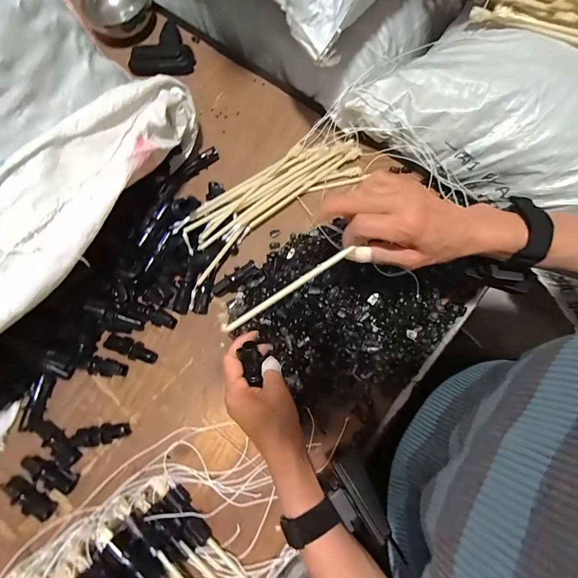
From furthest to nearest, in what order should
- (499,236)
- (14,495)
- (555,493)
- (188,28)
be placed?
(188,28), (14,495), (499,236), (555,493)

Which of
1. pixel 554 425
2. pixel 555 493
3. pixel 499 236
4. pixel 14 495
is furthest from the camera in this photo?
pixel 14 495

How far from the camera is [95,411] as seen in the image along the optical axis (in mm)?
434

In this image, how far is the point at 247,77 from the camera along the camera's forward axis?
575 mm

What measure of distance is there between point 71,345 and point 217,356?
183mm

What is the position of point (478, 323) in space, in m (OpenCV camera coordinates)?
(0.419, 0.076, 0.754)

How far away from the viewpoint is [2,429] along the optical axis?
1.432ft

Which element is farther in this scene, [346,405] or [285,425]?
[346,405]

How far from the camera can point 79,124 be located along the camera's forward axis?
1.166ft

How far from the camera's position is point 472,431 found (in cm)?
26.7

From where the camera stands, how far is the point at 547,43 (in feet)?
1.426

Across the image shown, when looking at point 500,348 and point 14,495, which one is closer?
point 14,495

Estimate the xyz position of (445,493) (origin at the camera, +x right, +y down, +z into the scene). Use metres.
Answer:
(0.112, 0.146, 0.243)

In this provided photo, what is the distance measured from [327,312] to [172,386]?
0.719 feet

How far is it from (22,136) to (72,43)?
0.122m

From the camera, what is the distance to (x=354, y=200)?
11.78 inches

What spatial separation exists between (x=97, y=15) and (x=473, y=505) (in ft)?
2.718

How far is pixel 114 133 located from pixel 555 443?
1.637 feet

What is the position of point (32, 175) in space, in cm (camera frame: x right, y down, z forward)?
(-25.5, -11.3, 33.9)

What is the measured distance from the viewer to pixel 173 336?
0.459 meters

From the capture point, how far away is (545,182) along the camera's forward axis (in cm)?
46.0

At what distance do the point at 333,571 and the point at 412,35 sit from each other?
753 mm

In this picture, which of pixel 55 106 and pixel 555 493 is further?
pixel 55 106
